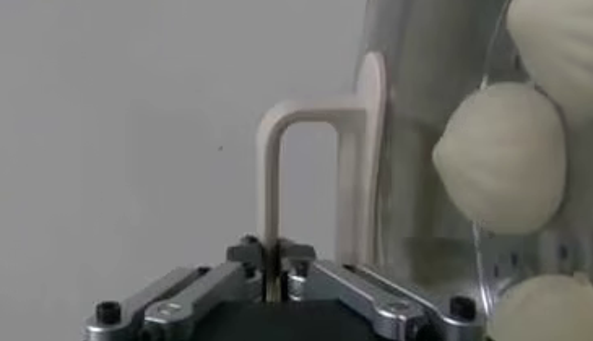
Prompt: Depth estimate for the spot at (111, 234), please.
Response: The depth at the spot at (111, 234) is 0.541 m.

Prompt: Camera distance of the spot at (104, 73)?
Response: From the viewpoint of this photo, the spot at (104, 73) is 0.488 m away.

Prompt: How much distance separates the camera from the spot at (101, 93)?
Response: The photo places the spot at (101, 93) at a depth of 0.494 m.

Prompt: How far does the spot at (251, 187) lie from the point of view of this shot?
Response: The estimated depth of the spot at (251, 187) from the camera is 0.539 m.

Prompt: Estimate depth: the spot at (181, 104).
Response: The depth of the spot at (181, 104) is 0.505 m.

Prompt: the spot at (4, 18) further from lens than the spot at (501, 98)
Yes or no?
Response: Yes

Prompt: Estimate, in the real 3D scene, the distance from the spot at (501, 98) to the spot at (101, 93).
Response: Measured point to point, the spot at (501, 98) and the spot at (101, 93) are 0.366 m apart.

